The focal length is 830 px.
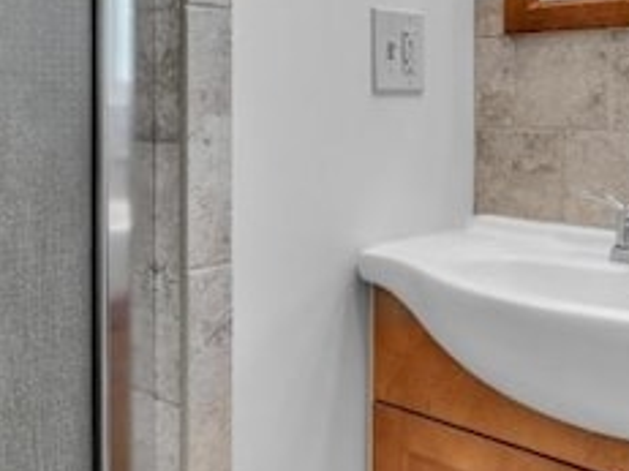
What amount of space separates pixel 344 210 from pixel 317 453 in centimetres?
34

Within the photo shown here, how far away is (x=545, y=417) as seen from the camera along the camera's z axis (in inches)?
41.9

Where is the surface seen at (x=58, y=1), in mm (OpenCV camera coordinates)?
(-290, -265, 897)

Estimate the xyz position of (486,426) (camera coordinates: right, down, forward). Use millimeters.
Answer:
(217, 235, 1122)

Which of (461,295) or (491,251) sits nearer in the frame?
(461,295)

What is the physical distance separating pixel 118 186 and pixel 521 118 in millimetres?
726

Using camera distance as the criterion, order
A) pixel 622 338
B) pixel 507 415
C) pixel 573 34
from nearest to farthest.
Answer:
pixel 622 338 < pixel 507 415 < pixel 573 34

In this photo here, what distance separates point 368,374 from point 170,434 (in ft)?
1.15

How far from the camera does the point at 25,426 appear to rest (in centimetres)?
94

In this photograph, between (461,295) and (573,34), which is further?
(573,34)

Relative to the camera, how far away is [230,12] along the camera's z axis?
99 cm

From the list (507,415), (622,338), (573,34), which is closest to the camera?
(622,338)

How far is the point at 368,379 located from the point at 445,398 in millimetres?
145

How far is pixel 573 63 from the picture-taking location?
4.34 feet

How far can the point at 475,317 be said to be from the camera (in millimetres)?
1042

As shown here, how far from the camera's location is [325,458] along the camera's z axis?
1.23m

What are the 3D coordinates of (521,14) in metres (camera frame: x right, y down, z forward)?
(0.34, -0.37, 1.34)

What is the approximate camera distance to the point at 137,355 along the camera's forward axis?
3.37ft

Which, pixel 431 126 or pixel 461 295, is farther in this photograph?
pixel 431 126

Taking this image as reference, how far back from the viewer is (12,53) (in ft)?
2.85

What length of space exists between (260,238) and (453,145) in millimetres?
470

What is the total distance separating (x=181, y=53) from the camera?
947 mm

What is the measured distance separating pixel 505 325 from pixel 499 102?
53cm
